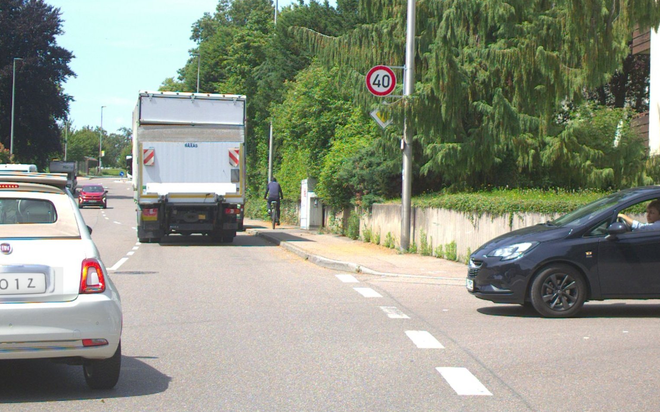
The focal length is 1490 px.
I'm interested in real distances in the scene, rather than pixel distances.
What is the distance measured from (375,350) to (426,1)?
20.7m

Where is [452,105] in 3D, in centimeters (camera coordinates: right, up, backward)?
(234, 191, -2829)

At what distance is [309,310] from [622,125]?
68.6 feet

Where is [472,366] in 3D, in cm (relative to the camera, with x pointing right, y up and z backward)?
(117, -131, -1221)

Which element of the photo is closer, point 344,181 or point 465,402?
point 465,402

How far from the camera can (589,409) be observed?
1004cm

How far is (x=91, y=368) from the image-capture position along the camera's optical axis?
10167 mm

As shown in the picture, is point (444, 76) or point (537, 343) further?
point (444, 76)

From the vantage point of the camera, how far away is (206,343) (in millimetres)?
13653

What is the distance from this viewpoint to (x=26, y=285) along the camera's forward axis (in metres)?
9.91

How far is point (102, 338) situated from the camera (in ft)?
32.6

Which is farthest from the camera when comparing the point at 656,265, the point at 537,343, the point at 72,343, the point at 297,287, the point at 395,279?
the point at 395,279

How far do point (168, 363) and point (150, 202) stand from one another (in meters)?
23.0

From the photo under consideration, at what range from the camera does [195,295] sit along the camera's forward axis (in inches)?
767

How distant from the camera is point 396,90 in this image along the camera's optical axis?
2838 cm

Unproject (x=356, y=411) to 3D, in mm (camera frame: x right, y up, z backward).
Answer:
(174, -1340, -9767)

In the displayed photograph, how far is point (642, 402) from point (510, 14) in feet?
66.7

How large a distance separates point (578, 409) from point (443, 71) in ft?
60.4

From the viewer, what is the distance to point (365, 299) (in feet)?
62.9

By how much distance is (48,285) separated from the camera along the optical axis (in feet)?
32.5

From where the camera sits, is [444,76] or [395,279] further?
[444,76]

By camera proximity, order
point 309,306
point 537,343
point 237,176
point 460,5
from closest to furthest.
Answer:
point 537,343
point 309,306
point 460,5
point 237,176

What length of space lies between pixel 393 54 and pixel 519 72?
372 cm
